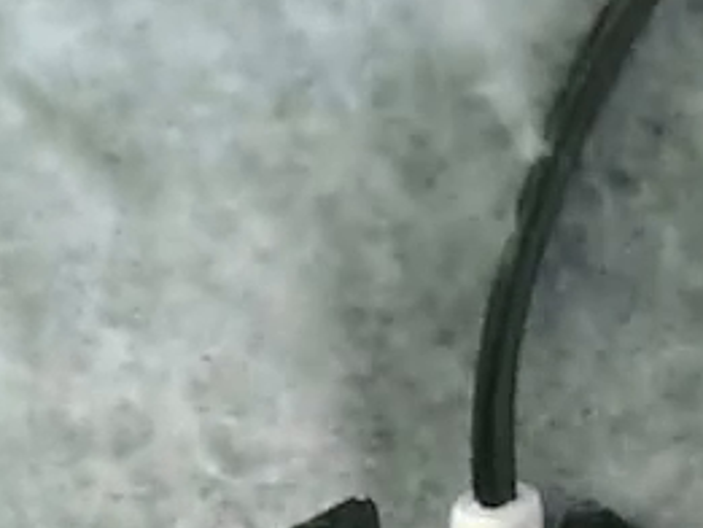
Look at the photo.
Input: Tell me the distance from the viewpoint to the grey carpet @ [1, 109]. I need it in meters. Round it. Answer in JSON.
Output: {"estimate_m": 0.11}
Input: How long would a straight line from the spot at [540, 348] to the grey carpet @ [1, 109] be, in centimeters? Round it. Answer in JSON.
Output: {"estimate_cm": 5}
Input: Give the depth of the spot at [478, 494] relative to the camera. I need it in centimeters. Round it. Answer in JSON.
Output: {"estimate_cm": 11}
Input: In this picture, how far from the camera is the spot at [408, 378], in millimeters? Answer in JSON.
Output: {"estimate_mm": 118}
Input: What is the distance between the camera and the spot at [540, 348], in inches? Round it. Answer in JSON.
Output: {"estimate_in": 5}
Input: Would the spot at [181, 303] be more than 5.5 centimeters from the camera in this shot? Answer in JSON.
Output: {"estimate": true}
